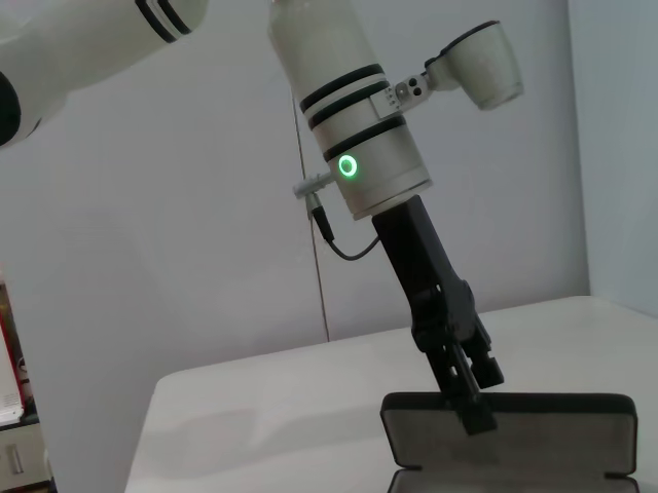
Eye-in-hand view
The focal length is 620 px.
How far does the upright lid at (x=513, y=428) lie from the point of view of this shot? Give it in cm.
41.5
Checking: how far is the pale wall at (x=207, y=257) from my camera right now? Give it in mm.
765
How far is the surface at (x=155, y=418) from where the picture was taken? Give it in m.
0.631
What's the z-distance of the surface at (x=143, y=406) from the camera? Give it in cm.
78.9
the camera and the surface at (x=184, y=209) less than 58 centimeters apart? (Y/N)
N
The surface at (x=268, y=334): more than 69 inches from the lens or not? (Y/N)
N
